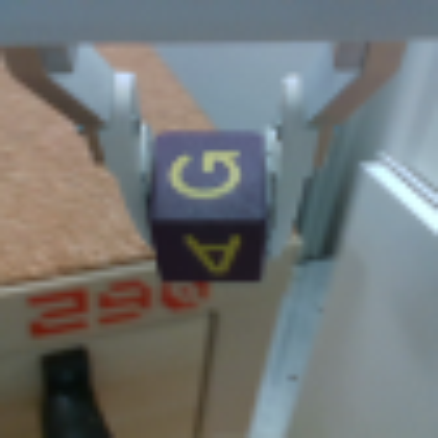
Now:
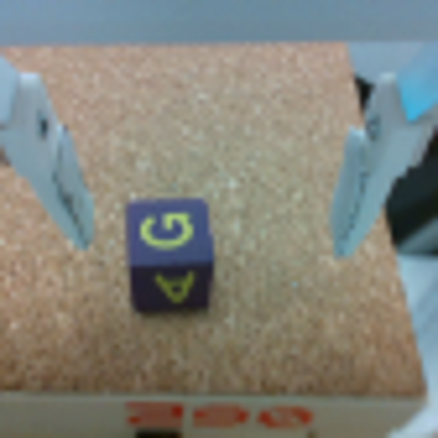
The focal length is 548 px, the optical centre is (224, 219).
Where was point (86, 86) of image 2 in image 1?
out of view
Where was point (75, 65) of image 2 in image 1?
out of view
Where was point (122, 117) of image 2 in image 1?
out of view
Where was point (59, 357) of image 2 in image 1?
out of view
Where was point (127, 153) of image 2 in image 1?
out of view
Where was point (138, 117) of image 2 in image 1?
out of view
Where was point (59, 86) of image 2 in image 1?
out of view
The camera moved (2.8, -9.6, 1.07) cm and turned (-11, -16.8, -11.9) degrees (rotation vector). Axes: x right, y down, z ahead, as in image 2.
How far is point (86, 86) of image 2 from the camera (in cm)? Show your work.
Same point in image 1: out of view, so can't triangulate
Estimated depth ≈ 33.2 cm
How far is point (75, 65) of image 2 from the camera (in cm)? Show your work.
Same point in image 1: out of view, so can't triangulate
Estimated depth ≈ 34.4 cm
